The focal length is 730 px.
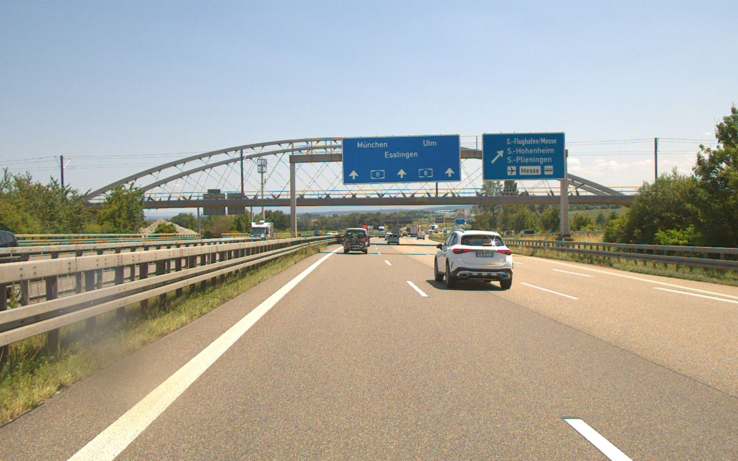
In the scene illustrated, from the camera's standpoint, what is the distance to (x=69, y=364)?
339 inches

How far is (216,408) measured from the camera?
651cm

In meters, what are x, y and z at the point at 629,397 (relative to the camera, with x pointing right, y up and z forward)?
(2.57, -1.57, 7.16)

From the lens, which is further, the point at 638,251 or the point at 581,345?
the point at 638,251

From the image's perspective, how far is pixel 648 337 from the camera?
11392 mm

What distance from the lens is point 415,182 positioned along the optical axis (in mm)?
56841

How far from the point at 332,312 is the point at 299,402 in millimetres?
7657

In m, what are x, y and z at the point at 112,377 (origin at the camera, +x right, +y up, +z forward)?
(-2.74, -1.50, 7.77)

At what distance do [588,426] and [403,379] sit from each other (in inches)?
92.9

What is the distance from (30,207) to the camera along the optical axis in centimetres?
6232

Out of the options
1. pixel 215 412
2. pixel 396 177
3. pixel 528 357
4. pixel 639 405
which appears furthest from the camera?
pixel 396 177

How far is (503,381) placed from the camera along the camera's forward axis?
787cm

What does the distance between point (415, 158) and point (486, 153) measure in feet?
18.3

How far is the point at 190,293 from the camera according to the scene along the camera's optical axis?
54.7ft

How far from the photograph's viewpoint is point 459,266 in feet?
64.1

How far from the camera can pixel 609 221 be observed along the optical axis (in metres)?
49.8

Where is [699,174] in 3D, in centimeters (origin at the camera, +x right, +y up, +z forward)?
(1569, 253, 3442)

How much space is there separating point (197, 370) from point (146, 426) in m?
2.43

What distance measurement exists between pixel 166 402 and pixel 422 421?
2374 mm

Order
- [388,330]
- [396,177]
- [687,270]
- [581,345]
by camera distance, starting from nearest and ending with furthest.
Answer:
[581,345] → [388,330] → [687,270] → [396,177]

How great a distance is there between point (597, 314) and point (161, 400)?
34.3 ft

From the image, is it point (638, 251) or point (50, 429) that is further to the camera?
point (638, 251)

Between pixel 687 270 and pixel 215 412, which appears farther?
pixel 687 270
